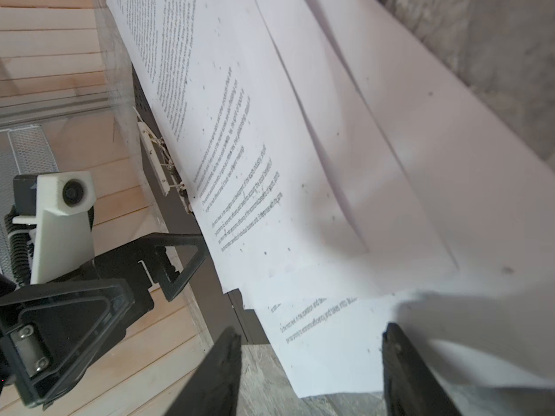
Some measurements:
What tool-frame translation puts the tip on the files at [316, 144]?
[A] 0 inches to the right, 2 inches up, 1 inch forward [B] 0 inches to the right, 2 inches down, 1 inch forward
Answer:
[A]
